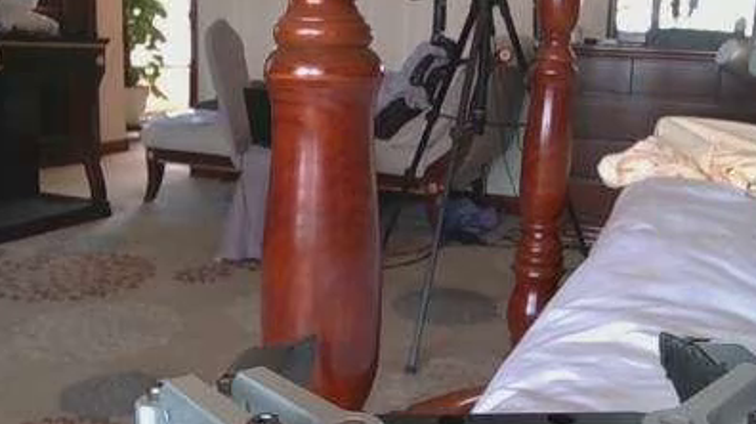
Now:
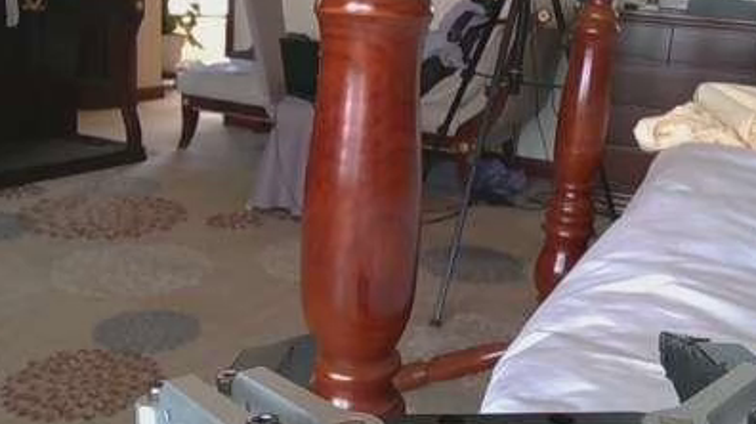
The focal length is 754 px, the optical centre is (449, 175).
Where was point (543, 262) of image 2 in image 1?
[514, 304]
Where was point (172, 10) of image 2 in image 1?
[135, 62]
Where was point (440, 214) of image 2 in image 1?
[411, 257]
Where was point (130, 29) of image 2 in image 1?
[91, 84]
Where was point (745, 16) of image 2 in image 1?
[702, 46]
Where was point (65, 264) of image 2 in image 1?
[29, 329]
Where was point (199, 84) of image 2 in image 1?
[164, 137]
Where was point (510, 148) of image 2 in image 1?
[479, 186]
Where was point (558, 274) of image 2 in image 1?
[530, 315]
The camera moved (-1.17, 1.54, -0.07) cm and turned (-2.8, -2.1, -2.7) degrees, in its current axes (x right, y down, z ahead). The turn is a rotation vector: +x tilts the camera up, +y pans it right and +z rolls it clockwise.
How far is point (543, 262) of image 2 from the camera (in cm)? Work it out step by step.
Match in image 1: (514, 304)
Lens distortion: small
With the camera's turn undone = (514, 304) rotated by (2.8, 2.1, 2.7) degrees = (536, 270)
Parallax in y = 270 - 262 = 8 px, too small to triangulate
Depth by eye ≈ 148.1 cm
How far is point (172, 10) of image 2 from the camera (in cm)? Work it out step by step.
Match in image 1: (135, 62)
Lens distortion: small
With the camera's turn undone = (135, 62) rotated by (2.8, 2.1, 2.7) degrees = (171, 12)
Parallax in y = 12 - 10 = 2 px, too small to triangulate
Depth by eye ≈ 546.5 cm
